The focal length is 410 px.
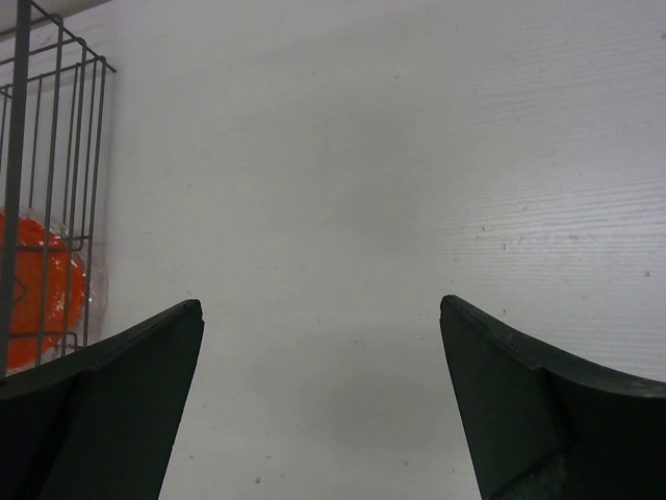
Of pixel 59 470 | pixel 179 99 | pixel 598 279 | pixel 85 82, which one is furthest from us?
pixel 85 82

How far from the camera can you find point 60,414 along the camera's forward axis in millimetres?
73

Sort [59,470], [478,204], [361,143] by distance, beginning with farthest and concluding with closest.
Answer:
[361,143], [478,204], [59,470]

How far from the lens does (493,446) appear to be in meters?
0.10

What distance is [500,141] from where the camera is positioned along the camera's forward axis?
291 mm

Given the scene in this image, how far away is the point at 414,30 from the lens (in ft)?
1.06

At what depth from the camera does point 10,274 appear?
12.49 inches

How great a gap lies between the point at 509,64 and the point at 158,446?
0.32 metres

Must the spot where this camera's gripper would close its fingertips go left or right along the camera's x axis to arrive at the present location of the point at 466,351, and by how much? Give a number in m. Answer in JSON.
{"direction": "right", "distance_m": 0.043}

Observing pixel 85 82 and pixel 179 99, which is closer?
pixel 179 99

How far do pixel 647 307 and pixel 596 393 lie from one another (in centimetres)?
24.2

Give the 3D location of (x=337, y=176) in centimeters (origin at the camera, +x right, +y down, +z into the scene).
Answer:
(0.2, -6.2, 33.5)

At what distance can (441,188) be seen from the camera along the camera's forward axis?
30.4 cm

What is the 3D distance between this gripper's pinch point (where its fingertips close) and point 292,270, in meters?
0.20

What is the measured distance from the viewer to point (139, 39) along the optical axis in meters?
0.44

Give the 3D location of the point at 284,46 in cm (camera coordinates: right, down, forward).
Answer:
(-4.5, -18.5, 36.6)

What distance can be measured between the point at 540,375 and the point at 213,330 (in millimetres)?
328

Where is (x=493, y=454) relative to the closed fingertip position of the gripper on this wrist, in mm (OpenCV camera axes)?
(44, 30, -49)

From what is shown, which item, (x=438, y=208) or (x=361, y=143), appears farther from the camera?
(x=361, y=143)

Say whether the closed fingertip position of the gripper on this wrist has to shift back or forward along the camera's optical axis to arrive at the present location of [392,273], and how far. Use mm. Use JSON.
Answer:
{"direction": "forward", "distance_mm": 162}

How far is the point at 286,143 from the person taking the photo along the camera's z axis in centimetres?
35.6

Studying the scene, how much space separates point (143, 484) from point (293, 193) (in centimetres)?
27.0

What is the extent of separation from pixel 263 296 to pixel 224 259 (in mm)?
53

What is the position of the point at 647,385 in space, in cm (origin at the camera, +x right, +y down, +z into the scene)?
(5.2, 2.2, 6.8)

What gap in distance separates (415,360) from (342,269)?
0.290 ft

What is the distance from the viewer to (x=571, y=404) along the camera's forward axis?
0.216 feet

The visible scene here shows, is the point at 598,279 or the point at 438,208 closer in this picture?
the point at 598,279
